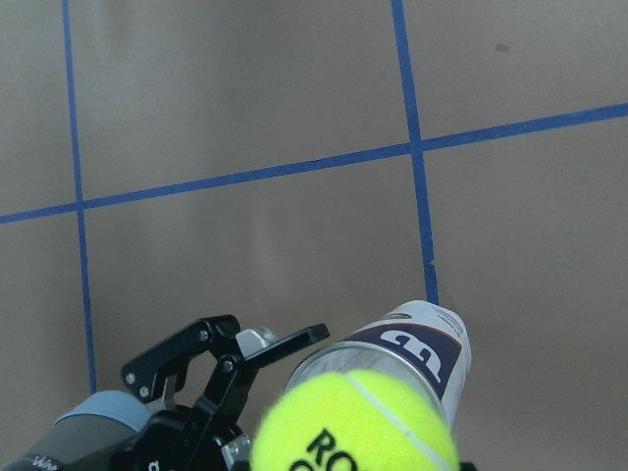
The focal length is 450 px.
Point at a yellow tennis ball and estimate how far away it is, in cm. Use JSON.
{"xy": [354, 421], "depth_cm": 13.0}
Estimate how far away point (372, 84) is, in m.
0.42
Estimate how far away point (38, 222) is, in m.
0.57
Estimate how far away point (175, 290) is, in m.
0.50
